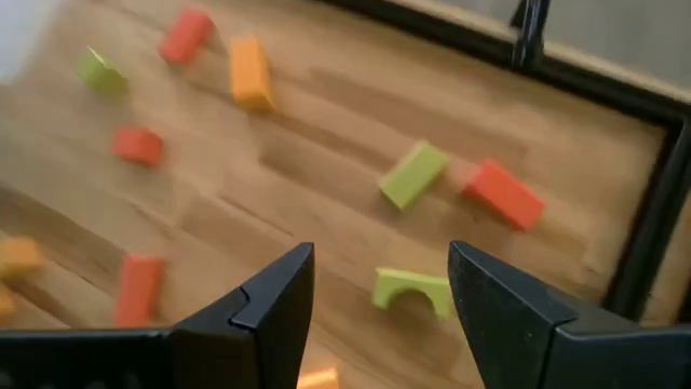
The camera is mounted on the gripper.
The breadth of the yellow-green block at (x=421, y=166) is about 3.3 cm.
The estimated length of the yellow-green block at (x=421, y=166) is 6.2 cm.
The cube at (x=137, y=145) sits 33.5 cm from the camera.
